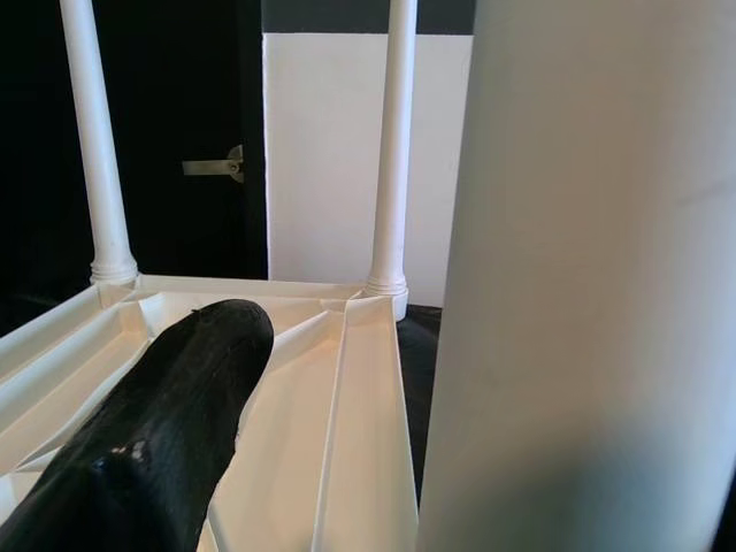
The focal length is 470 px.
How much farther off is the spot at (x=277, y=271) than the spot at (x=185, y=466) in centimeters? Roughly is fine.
About 63 cm.

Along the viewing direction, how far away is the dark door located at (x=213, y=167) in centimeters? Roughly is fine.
About 78 cm.

